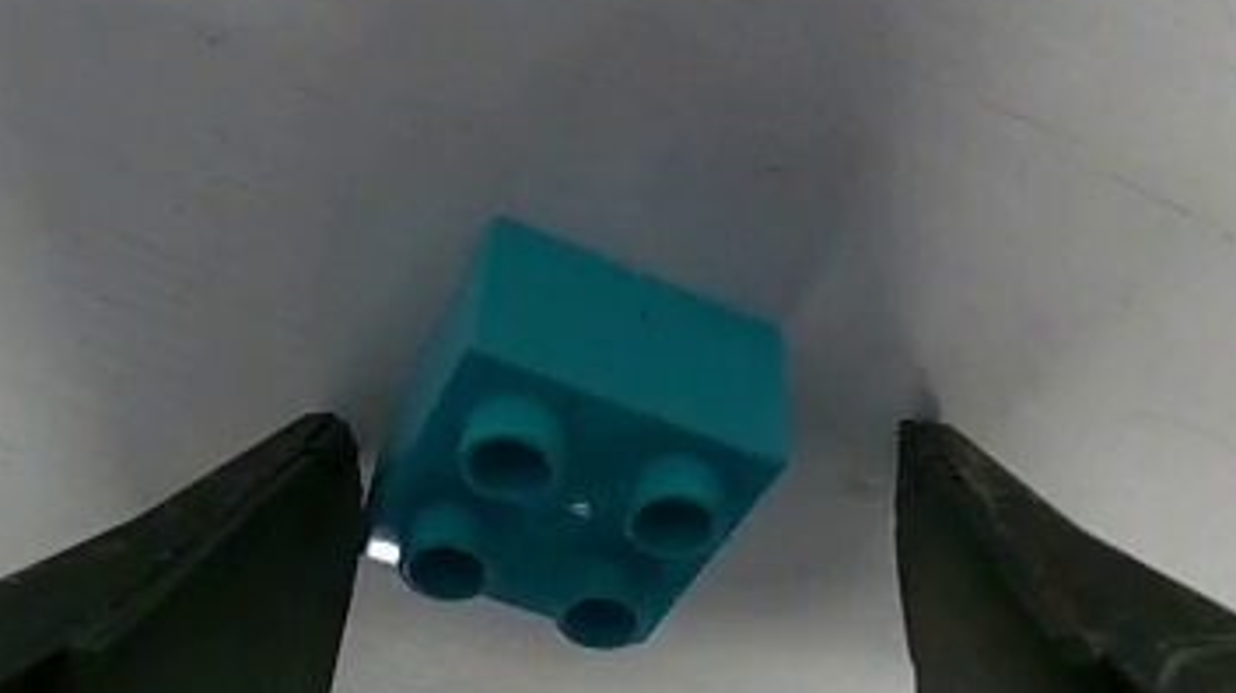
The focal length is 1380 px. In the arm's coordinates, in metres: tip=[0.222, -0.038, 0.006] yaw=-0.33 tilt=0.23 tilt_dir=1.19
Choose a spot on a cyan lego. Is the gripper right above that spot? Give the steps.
Cyan lego: pixel (593, 425)
Where the gripper would land: (621, 450)
Gap right in the image ≈ -0.001 m
Gap up in the image ≈ 0.022 m
Image right, in the arm's axes = (cos(yaw), sin(yaw)) = (cos(-0.33), sin(-0.33)) = (0.946, -0.324)
Image up, in the arm's axes = (-sin(yaw), cos(yaw)) = (0.324, 0.946)
Move = gap right * image right + gap up * image up = -0.001 * (0.946, -0.324) + 0.022 * (0.324, 0.946) = (0.006, 0.021) m
Target = tip + move = (0.222, -0.038) + (0.006, 0.021) = (0.228, -0.017) m
Distance to move = sqrt(0.006^2 + 0.021^2) = 0.022 m
Lined up (within 0.02 m)? 0.022 >= 0.02, so no
